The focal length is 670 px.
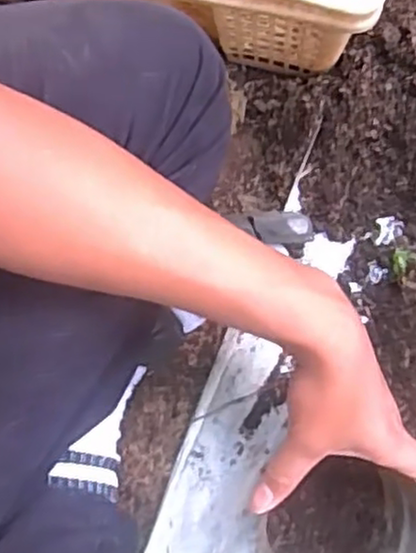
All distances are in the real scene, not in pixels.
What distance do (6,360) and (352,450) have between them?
0.745ft

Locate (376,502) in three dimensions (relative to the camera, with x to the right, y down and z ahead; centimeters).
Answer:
(13.2, 16.7, 55.5)

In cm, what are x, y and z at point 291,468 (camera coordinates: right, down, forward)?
(5.7, 12.1, 47.4)

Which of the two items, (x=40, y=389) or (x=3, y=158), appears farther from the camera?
(x=40, y=389)

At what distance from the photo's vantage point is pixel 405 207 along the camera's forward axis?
0.617 metres

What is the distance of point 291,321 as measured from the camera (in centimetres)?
41.7

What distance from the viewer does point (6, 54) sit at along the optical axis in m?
0.394

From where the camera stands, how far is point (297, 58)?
600 mm

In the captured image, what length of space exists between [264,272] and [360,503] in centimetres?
24.3

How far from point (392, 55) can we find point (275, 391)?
0.313 m

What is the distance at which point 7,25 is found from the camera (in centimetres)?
41.3

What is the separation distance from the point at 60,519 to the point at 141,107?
0.901 feet

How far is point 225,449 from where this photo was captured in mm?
601

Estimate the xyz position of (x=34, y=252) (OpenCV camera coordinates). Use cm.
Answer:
(-8.9, -1.5, 36.5)

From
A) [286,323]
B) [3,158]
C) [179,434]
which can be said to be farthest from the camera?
[179,434]

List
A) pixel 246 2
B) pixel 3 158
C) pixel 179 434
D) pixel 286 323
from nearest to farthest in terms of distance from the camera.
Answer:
pixel 3 158, pixel 286 323, pixel 246 2, pixel 179 434

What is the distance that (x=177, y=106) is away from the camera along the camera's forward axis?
0.420 metres

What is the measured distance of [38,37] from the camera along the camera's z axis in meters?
0.403

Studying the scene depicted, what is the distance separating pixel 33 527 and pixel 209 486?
0.160 m

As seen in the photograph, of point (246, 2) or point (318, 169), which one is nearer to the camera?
point (246, 2)

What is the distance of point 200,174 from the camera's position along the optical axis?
0.446 m

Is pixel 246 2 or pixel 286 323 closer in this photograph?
pixel 286 323

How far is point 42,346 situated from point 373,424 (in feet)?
0.702
